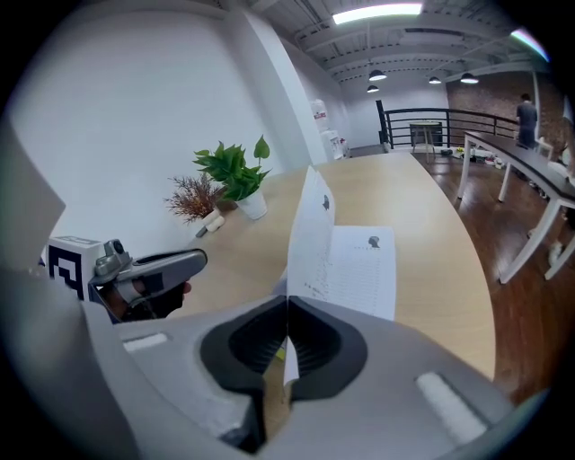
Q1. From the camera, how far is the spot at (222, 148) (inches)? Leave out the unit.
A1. 13.3

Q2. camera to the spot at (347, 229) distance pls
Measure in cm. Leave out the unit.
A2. 26.7

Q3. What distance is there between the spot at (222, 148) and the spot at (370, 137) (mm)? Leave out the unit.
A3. 5302

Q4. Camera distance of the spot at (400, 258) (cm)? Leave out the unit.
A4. 18.3

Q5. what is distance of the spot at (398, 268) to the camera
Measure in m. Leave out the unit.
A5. 0.172

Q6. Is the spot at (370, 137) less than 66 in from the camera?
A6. No.

